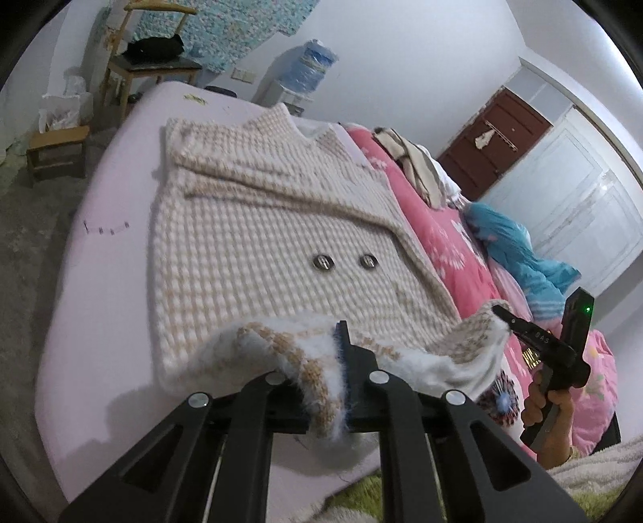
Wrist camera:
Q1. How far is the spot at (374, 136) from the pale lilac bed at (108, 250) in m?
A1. 0.784

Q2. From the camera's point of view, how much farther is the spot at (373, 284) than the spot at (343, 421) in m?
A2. 0.242

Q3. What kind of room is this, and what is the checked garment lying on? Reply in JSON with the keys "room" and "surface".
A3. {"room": "bedroom", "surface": "bed"}

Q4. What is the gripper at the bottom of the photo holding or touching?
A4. The fluffy edge of a garment

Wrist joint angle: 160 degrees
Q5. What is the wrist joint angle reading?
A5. The wrist joint angle is 160 degrees.

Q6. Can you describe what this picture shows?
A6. A black gripper is at the fluffy edge of a beige and white checked garment spread on a bed, while a hand on the right holds another black device near pink and blue bedding.

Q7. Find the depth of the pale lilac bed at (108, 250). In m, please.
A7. 0.162

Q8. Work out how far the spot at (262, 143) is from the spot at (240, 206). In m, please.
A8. 0.138

